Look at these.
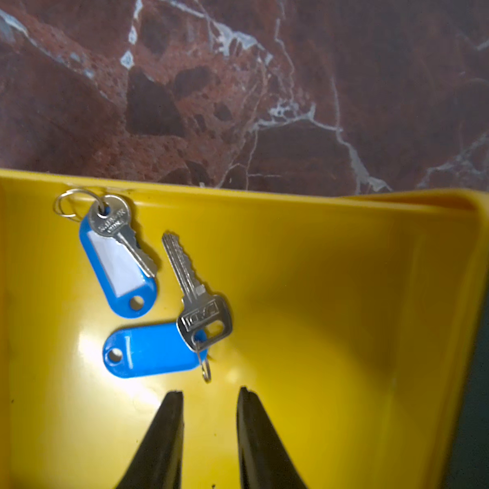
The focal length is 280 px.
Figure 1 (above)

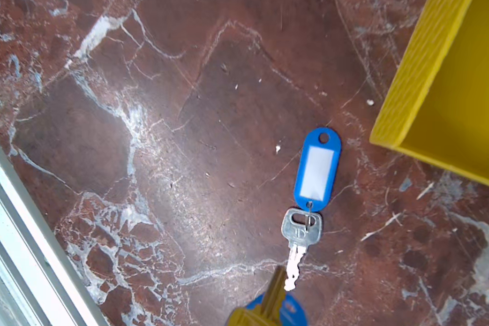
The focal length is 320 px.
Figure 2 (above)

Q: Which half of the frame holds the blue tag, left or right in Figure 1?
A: Left.
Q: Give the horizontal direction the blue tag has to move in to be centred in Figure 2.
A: Left.
